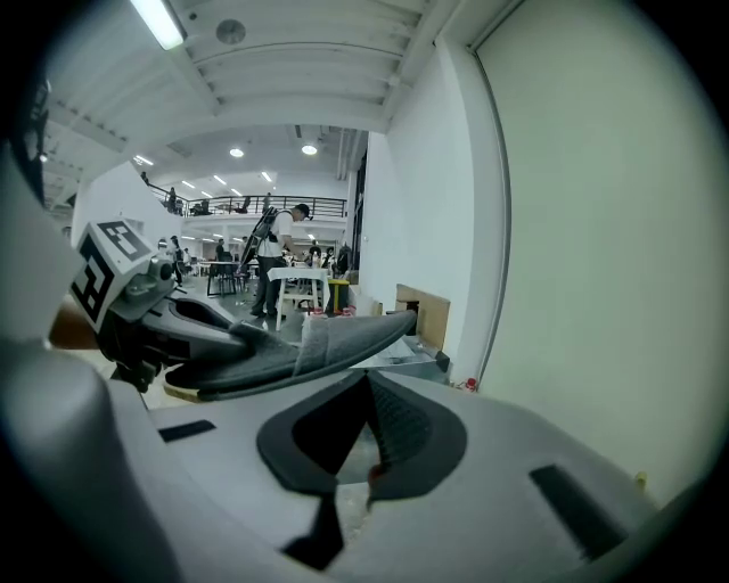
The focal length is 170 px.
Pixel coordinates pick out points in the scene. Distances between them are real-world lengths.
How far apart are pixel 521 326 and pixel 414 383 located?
0.674 meters

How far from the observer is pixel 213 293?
327.3 centimetres

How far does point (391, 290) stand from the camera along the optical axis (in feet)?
4.623

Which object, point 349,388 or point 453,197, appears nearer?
point 349,388

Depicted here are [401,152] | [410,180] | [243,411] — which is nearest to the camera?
[243,411]

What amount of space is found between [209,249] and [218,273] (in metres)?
1.710

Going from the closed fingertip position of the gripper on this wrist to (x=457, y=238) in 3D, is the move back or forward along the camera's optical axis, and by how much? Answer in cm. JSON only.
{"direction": "forward", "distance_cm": 52.8}

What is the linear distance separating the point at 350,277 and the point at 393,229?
6.802ft

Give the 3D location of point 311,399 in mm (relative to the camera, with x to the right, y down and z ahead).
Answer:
(-26, 53, 69)

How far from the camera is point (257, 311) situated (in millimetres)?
2392

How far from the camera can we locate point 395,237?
1.348m

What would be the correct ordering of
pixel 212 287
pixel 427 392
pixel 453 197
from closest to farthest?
pixel 427 392 → pixel 453 197 → pixel 212 287

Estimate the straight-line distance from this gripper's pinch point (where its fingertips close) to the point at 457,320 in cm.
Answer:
63.3

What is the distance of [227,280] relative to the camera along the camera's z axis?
3609 mm

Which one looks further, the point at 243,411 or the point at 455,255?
the point at 455,255

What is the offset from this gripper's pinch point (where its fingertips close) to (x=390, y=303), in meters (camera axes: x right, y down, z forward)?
(0.202, 0.103, 1.308)

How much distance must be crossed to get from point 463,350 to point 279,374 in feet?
2.230

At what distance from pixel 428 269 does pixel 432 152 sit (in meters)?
0.671

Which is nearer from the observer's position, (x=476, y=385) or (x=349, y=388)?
(x=349, y=388)

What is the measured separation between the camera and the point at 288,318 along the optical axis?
7.992 feet

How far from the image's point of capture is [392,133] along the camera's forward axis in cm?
143.4

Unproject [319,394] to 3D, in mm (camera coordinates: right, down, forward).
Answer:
(-24, 55, 74)

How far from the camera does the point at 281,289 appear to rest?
1.859 metres

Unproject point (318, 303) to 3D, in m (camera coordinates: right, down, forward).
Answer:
(-0.585, 0.224, 2.001)

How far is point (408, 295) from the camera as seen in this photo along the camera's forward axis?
3.460 ft

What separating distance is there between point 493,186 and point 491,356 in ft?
2.305

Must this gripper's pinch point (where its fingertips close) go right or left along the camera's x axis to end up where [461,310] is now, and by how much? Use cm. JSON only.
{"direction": "right", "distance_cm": 36.9}
